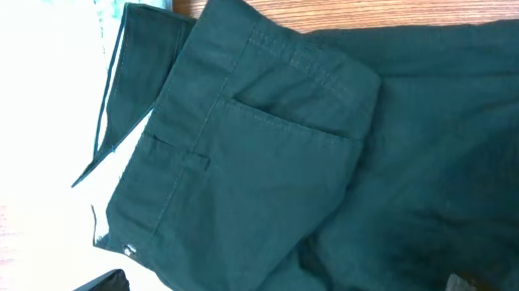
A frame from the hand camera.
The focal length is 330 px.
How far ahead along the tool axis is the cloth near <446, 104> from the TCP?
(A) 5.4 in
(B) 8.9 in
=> (B) 8.9 in
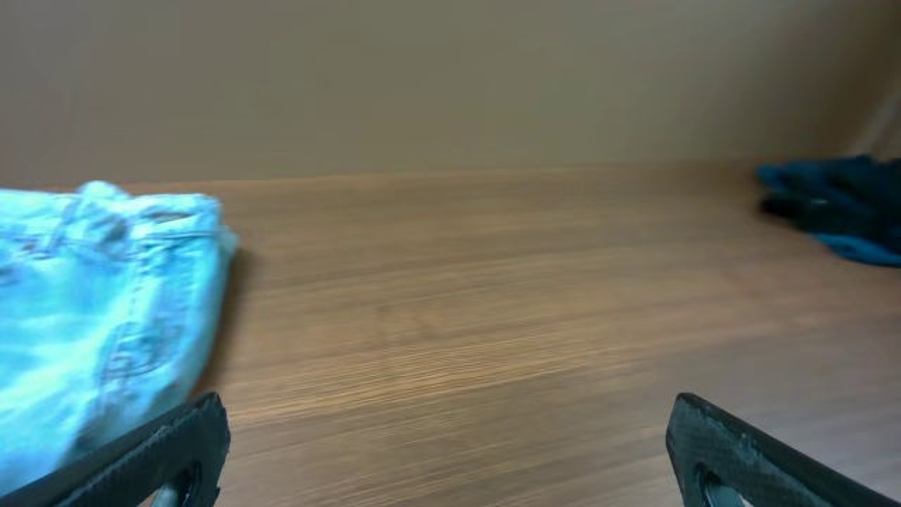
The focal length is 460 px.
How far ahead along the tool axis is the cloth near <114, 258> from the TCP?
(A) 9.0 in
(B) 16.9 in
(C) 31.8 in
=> (A) 9.0 in
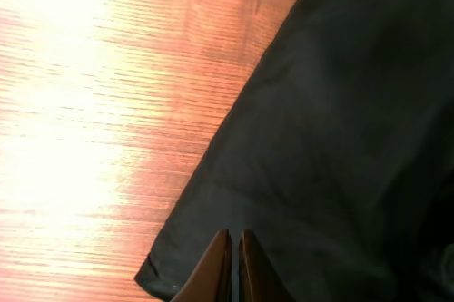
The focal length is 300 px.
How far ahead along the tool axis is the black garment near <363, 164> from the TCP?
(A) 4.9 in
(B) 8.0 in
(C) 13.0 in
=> (A) 4.9 in
